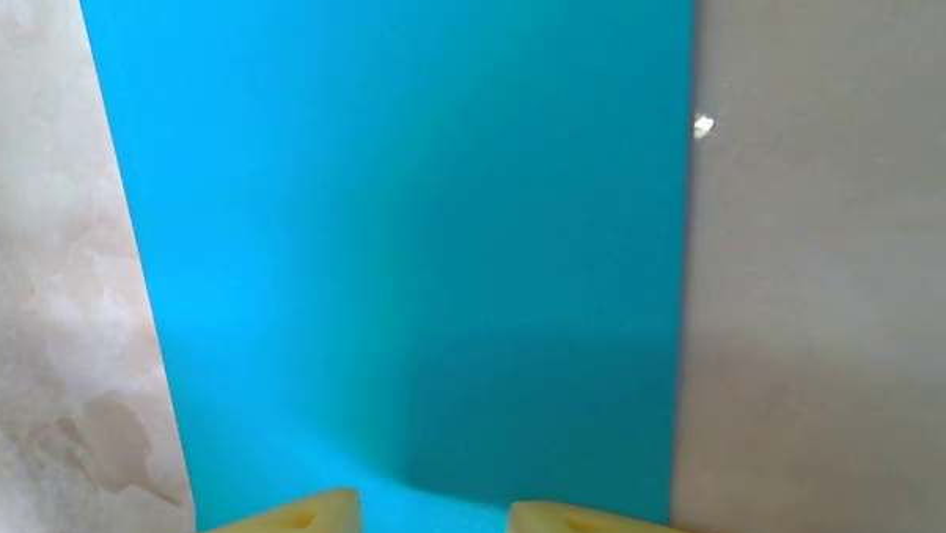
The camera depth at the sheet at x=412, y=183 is 0.082m.
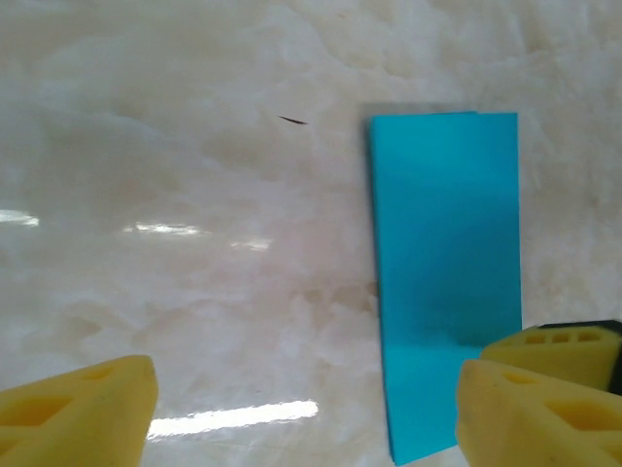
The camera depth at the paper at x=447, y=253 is 0.224m.
